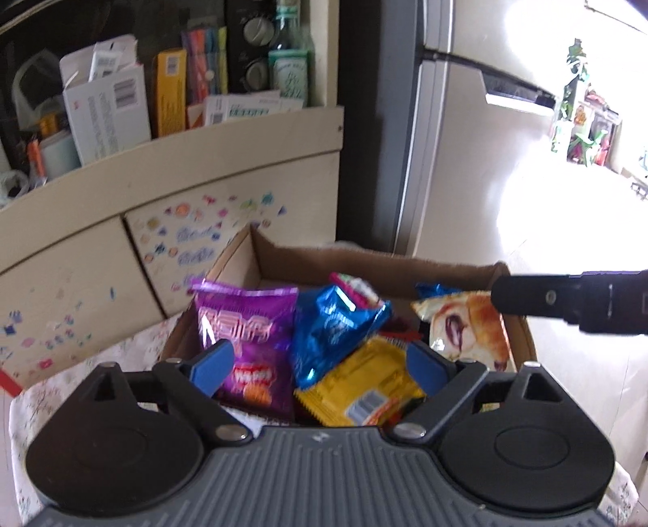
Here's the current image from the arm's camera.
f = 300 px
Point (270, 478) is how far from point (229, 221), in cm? 31.2 centimeters
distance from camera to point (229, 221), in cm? 32.8 centimeters
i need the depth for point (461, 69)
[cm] 25.8 centimeters
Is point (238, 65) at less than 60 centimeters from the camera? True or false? True
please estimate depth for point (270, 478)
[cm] 4.6 centimeters
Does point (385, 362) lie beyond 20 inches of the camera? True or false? False
